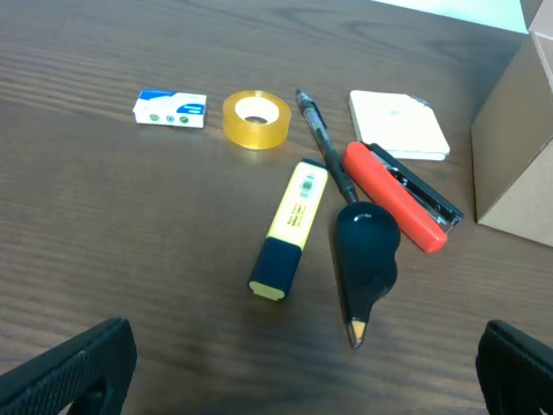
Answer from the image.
Seen from the camera, pixel (156, 389) lies at a depth of nineteen centimetres.
Pixel (525, 188) sits twenty-four centimetres from the camera.
Checking pixel (430, 32) against pixel (99, 143), the one with less depth is pixel (99, 143).
From the lens, pixel (323, 134) is about thirty-one centimetres away.
Pixel (125, 20) and pixel (156, 389) are thirty-seven centimetres apart.
From the viewpoint of this photo, pixel (286, 47) is forty-one centimetres away.
A string stretched from pixel (430, 32) to pixel (99, 143) would measure forty-four centimetres.
